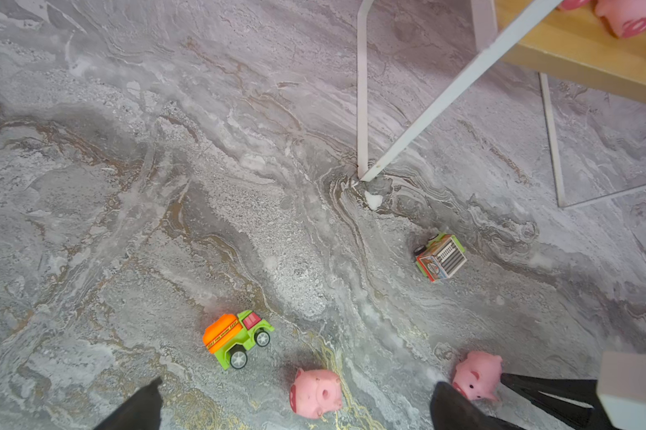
1. In the frame, is the pig at (x=477, y=376) right or left of the jaws?
right
2. Along the horizontal axis, is the gripper to the left of the orange truck at (x=234, y=333)? Return a boolean.
False
